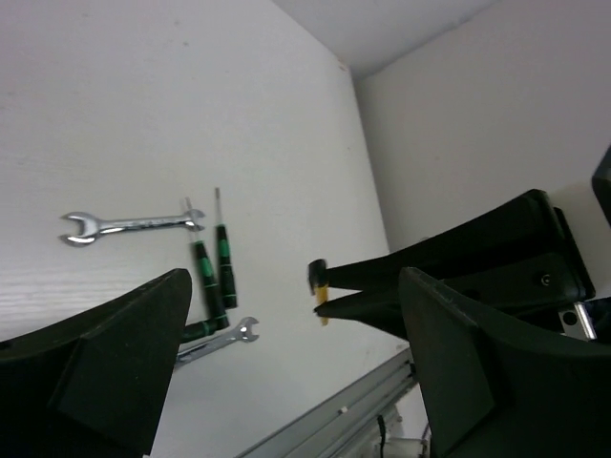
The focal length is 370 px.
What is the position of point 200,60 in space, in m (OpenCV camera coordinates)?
(-0.141, -0.226, 0.483)

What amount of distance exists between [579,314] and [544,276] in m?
0.02

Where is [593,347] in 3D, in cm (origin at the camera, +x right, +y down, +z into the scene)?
(5.1, 2.0, 6.6)

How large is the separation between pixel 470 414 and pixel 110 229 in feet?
1.07

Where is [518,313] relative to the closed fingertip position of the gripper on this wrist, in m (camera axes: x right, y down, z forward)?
(0.106, 0.021, 0.025)

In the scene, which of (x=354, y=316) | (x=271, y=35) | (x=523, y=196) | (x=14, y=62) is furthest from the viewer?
(x=271, y=35)

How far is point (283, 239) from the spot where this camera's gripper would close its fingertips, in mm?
392

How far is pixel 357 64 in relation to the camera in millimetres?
936

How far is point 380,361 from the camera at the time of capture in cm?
70.2

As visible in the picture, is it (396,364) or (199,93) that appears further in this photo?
(396,364)

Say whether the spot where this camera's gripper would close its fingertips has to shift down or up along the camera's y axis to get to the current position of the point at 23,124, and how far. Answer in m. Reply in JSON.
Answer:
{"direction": "up", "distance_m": 0.103}

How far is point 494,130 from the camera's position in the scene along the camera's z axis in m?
0.81

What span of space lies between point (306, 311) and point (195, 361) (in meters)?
0.21

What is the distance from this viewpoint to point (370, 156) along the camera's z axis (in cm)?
97.4

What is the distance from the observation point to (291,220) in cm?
57.0

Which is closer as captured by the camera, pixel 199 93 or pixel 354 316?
pixel 354 316

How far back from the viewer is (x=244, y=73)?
559mm

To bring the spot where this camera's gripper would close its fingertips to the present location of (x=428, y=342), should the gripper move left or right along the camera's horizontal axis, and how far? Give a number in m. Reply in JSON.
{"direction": "right", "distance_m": 0.042}

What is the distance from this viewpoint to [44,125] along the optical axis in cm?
30.4

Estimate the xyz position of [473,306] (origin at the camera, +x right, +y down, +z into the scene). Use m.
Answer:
(0.044, 0.019, 0.099)

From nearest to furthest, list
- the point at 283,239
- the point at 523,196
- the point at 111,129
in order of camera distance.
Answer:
the point at 523,196 < the point at 111,129 < the point at 283,239

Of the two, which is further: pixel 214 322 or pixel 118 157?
pixel 214 322

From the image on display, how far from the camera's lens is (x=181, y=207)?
0.40 m

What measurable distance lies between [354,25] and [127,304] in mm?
859

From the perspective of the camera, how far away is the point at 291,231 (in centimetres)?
56.3

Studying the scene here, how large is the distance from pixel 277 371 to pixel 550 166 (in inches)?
26.40

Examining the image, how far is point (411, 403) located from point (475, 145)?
1.884 feet
